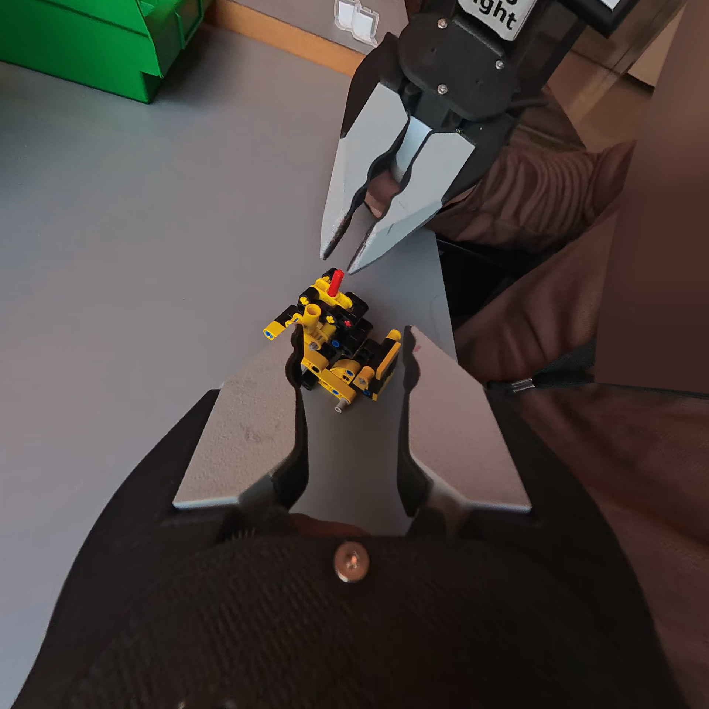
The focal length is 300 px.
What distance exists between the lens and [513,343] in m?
0.242

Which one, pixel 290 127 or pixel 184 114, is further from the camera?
pixel 290 127

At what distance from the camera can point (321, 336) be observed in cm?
15.6

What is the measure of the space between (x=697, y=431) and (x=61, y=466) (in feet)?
0.956

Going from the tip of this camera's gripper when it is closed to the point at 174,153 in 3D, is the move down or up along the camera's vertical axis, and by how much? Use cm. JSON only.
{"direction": "up", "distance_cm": 15.0}

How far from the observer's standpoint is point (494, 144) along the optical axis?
171mm

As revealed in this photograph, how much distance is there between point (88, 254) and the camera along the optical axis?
185 mm

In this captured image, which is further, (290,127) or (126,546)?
(290,127)

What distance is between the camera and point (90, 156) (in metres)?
0.219

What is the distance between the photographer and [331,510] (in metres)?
0.159

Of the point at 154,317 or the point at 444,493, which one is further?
the point at 154,317

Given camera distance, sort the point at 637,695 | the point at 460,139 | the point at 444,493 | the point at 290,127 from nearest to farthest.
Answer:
1. the point at 637,695
2. the point at 444,493
3. the point at 460,139
4. the point at 290,127

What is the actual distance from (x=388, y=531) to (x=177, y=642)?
14.1 cm

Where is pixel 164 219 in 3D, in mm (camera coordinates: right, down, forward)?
(-136, -97, 213)

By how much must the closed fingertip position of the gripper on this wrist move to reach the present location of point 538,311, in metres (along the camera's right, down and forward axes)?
(0.144, -0.019, 0.080)

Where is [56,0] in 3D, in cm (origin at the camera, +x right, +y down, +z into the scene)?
(-20.3, -24.2, 20.3)

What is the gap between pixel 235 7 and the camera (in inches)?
13.58

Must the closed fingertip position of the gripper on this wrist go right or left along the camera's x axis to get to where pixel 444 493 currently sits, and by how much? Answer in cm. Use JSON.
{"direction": "right", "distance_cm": 2.0}

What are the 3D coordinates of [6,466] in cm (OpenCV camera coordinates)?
(-15.3, 4.9, 13.1)

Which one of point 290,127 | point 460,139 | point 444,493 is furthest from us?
point 290,127

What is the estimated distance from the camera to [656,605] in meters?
0.127

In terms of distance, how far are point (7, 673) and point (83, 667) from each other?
5.03 inches

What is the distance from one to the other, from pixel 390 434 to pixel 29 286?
224 mm

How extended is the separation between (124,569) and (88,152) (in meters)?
0.296

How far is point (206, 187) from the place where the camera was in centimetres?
23.8

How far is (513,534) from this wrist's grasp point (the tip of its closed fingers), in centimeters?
11.2

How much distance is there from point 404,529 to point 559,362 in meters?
0.144
